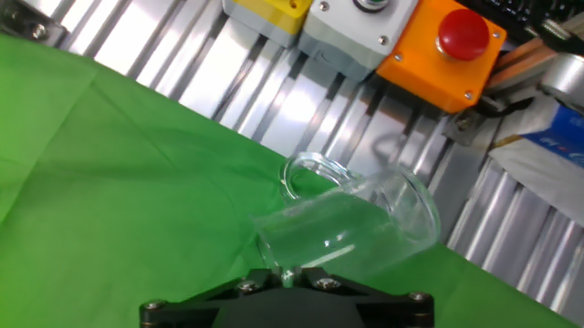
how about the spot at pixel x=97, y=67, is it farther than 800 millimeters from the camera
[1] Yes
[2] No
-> 2
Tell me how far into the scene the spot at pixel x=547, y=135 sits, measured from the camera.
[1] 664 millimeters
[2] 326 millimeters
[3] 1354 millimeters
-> 2
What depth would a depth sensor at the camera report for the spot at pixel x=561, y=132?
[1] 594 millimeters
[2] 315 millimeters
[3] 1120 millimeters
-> 2
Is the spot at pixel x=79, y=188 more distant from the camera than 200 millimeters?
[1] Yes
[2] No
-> 1
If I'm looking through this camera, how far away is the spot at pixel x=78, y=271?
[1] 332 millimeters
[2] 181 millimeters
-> 1
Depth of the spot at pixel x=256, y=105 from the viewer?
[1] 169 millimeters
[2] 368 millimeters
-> 2
